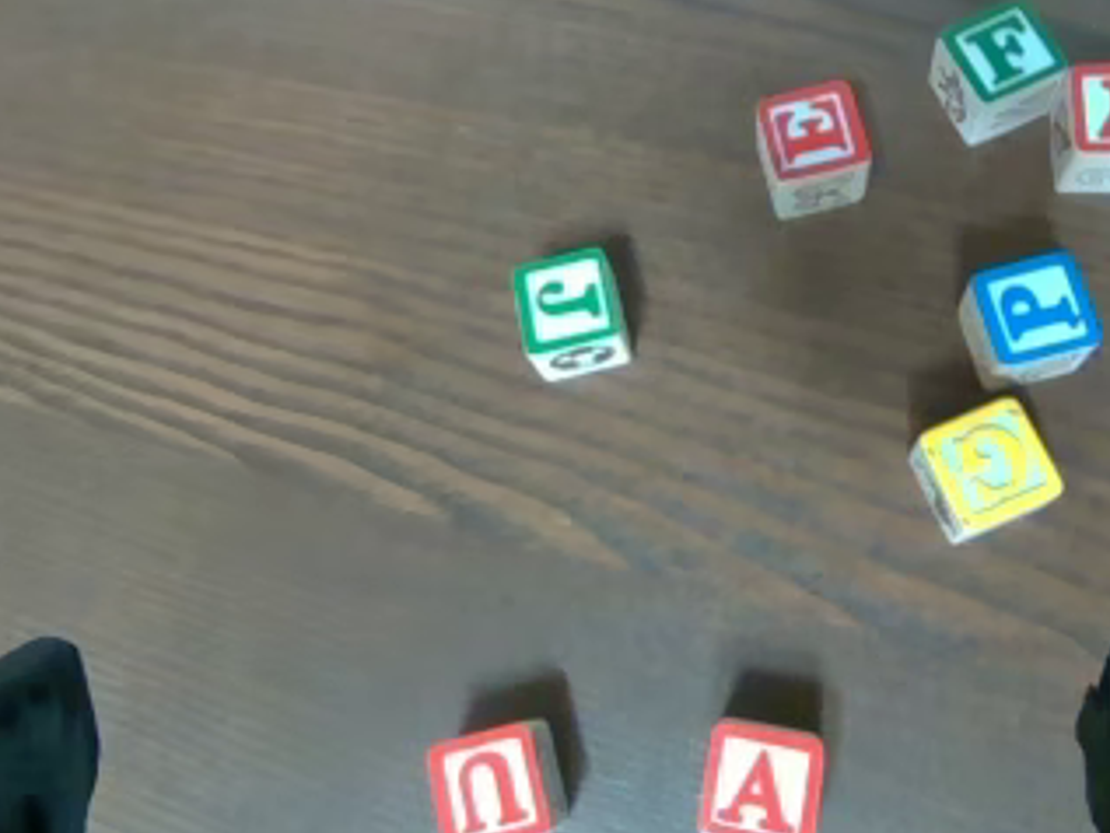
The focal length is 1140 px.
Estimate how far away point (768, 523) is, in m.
0.352
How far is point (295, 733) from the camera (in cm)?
35.6
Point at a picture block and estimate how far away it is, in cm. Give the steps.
Position in the image: (817, 152)
Opposite edges: (801, 93), (828, 208)
Size in the image = √((828 − 801)² + (208 − 93)²) = 118 px
Actual size ≈ 3.8 cm
Distance = focal length × actual size / size in the image = 1140 × 3.8 / 118 = 36.7 cm
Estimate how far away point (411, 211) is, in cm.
40.7
